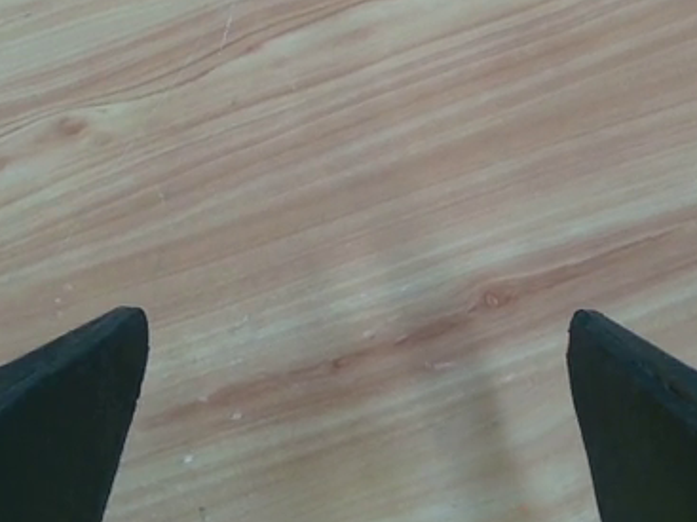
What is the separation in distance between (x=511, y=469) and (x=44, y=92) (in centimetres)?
20.8

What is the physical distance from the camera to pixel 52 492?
0.375 ft

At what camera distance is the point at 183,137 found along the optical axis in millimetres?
262

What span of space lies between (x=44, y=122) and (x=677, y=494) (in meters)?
0.24

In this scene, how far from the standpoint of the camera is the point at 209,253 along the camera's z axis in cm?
24.9

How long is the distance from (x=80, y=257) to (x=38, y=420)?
15.0 centimetres

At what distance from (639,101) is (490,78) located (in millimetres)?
54

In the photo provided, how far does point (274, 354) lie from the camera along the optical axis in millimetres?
237

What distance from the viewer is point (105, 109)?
0.27 m

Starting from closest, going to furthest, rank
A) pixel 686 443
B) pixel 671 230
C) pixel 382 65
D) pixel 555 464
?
pixel 686 443 < pixel 555 464 < pixel 671 230 < pixel 382 65

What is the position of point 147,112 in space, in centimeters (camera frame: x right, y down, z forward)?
(-7.2, -5.3, 26.6)

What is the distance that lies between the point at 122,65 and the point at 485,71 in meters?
0.13

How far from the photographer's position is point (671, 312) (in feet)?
0.77

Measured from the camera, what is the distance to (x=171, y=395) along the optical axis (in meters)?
0.23

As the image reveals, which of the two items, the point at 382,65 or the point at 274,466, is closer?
the point at 274,466

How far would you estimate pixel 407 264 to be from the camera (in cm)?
24.4

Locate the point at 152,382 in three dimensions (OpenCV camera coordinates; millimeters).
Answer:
(-61, 38, 236)

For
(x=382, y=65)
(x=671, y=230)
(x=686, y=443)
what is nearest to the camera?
(x=686, y=443)

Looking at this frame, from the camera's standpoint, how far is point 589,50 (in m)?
0.27

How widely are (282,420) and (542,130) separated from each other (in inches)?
5.24

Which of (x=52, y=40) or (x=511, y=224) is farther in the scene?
(x=52, y=40)

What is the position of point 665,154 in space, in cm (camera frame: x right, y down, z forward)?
(11.2, -3.7, 25.2)

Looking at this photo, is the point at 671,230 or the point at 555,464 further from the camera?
the point at 671,230
